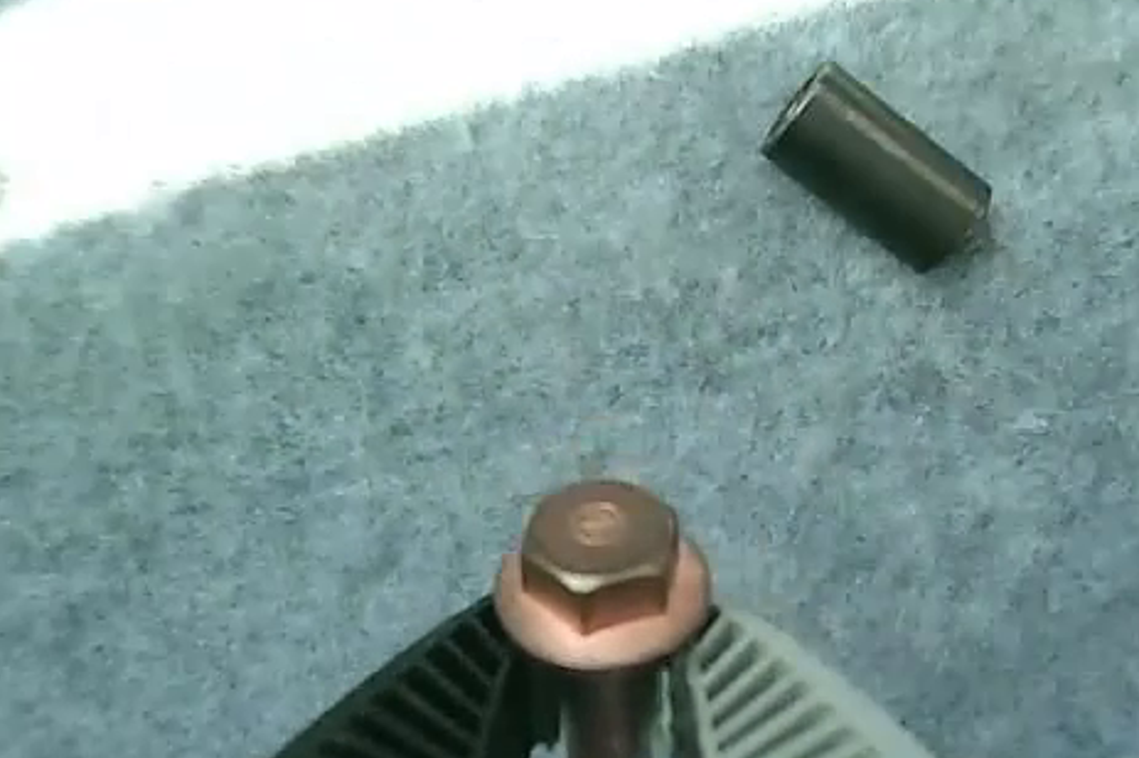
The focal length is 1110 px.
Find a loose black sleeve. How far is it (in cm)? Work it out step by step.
Location: (881, 163)
Endpoints: (847, 218), (916, 129)
Apparent size = √((916 - 847)² + (218 - 129)²) = 113 px
Physical size ≈ 1.7 cm
Distance = focal length · physical size / apparent size = 1110 · 1.7 / 113 = 16.7 cm
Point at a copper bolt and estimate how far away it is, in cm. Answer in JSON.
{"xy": [608, 680], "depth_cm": 11.2}
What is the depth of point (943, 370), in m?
0.196
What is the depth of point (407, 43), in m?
0.186
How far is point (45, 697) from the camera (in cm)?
23.2
